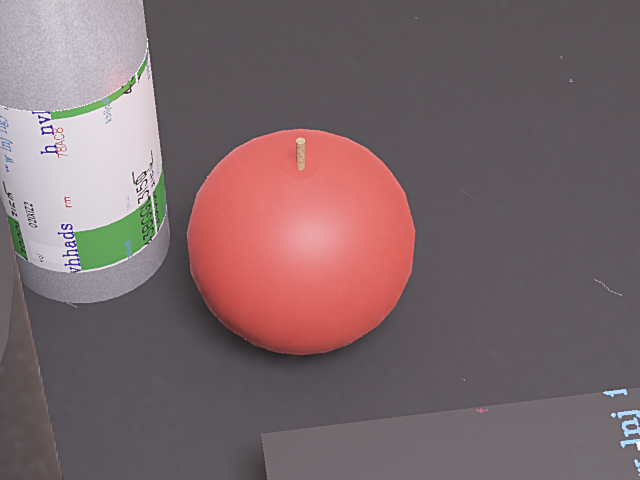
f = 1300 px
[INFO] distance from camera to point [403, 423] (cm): 34.9
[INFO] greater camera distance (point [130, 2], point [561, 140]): point [561, 140]
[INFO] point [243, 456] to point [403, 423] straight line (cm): 5.2
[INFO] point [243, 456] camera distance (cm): 37.4
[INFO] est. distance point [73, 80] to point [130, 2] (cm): 2.7
